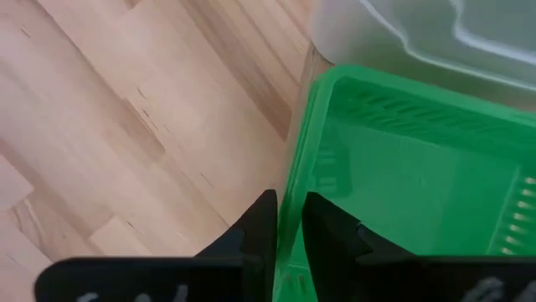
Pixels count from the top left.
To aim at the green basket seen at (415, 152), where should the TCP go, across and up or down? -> Right: 7.5 centimeters; up: 0.2 centimeters
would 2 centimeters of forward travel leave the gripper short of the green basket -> Yes
